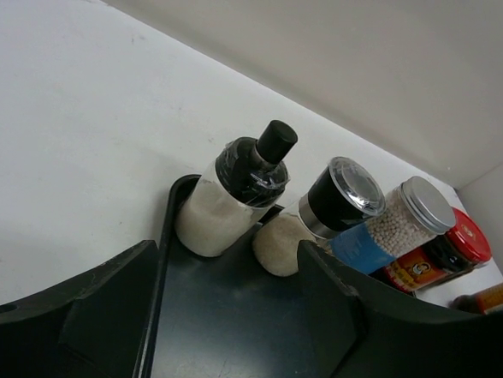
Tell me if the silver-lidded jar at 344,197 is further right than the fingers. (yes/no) Yes.
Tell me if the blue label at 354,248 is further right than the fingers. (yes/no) Yes.
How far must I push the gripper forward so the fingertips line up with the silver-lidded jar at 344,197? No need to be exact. 4 in.
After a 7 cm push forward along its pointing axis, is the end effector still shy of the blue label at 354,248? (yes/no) Yes.
